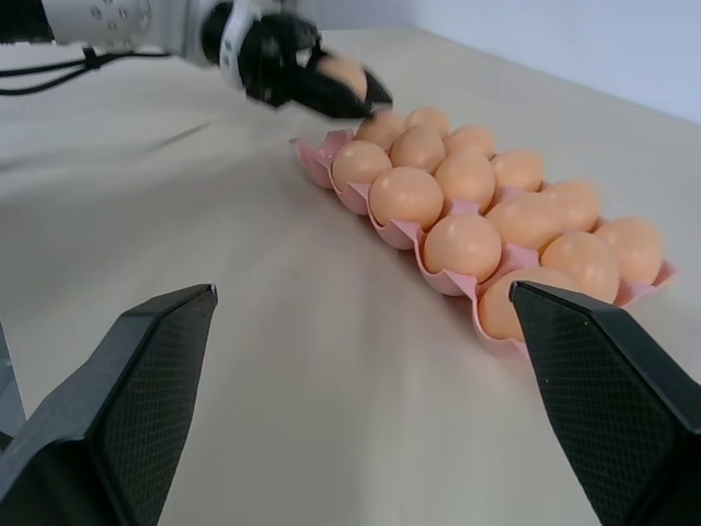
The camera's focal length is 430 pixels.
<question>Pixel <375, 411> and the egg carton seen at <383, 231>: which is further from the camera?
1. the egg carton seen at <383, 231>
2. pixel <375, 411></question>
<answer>1. the egg carton seen at <383, 231></answer>
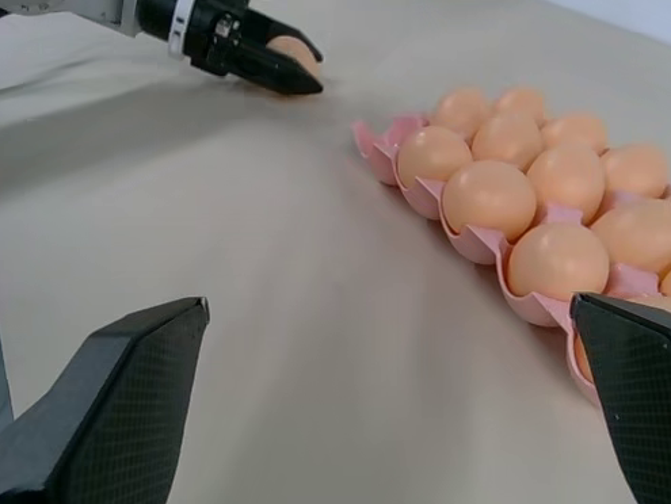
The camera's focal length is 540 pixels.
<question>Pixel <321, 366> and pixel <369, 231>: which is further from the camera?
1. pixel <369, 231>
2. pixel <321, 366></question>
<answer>1. pixel <369, 231></answer>
